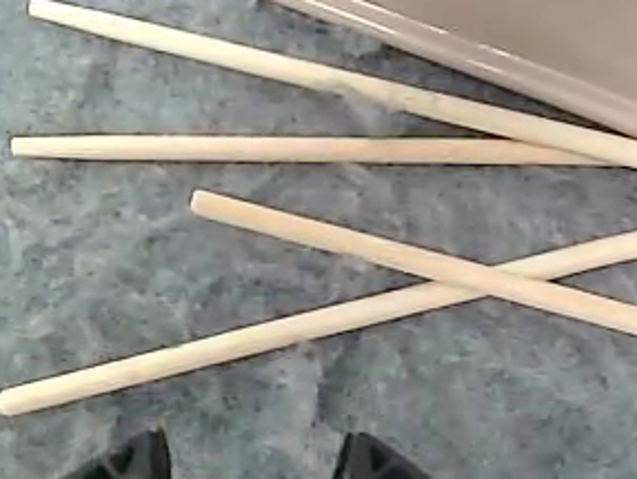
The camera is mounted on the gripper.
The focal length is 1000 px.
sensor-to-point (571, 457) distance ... 0.199 meters.
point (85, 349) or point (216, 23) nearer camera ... Point (85, 349).
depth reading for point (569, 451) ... 0.200 meters.
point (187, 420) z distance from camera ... 0.203 meters.
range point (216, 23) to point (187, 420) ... 0.100 meters.
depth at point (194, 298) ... 0.215 meters.
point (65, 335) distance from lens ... 0.212 meters.
